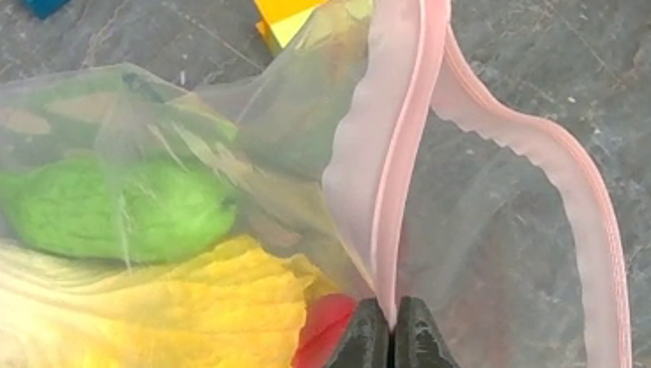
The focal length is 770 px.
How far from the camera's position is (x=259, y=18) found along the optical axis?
1.485ft

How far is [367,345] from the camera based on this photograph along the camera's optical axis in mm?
116

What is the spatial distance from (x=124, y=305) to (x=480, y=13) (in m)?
0.277

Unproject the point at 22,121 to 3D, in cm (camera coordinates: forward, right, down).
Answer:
(42.2, -15.8, -3.2)

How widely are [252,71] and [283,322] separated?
20.5 cm

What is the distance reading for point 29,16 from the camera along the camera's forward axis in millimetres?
447

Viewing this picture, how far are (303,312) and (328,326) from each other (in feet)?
0.038

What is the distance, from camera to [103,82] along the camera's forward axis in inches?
17.10

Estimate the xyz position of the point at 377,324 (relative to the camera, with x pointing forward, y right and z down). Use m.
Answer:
(0.129, 0.009, 0.024)

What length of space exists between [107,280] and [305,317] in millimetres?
95

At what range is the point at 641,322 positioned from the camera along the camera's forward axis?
0.406 meters

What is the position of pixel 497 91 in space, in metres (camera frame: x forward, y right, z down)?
(0.445, 0.102, -0.054)

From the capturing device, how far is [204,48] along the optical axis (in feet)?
1.462

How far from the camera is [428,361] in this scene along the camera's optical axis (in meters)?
0.108

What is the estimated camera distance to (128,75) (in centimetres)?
43.7

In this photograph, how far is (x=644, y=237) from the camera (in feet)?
1.382
